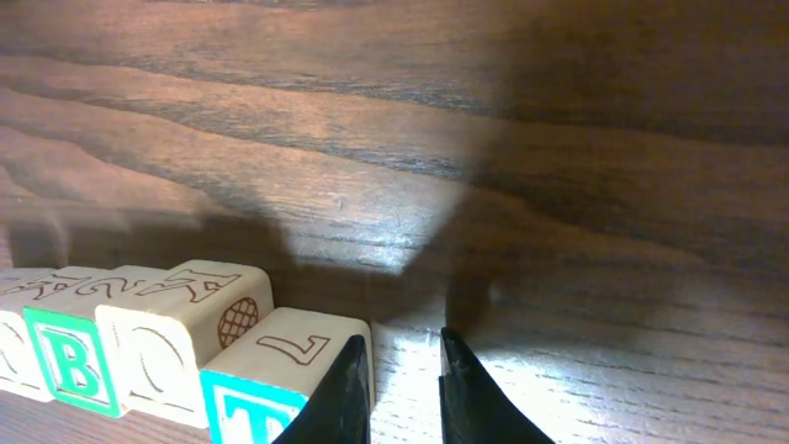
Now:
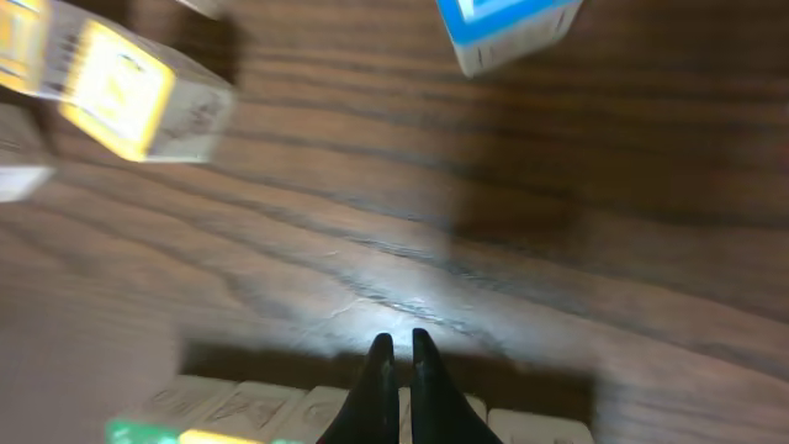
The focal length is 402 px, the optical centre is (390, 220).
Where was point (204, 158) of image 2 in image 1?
out of view
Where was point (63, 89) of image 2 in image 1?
out of view
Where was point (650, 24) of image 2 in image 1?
out of view
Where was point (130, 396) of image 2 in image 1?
out of view
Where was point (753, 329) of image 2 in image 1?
[460, 131]
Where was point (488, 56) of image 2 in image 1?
out of view
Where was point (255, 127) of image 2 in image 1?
out of view
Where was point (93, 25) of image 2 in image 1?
out of view
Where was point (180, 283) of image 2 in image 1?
out of view
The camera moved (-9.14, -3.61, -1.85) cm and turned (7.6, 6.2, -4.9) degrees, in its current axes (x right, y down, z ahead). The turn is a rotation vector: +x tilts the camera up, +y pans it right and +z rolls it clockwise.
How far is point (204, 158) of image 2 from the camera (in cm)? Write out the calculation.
In image 1: out of view, so can't triangulate
Estimated depth ≈ 14.2 cm
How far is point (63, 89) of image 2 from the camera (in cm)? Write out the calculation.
In image 1: out of view, so can't triangulate
Estimated depth ≈ 13.0 cm
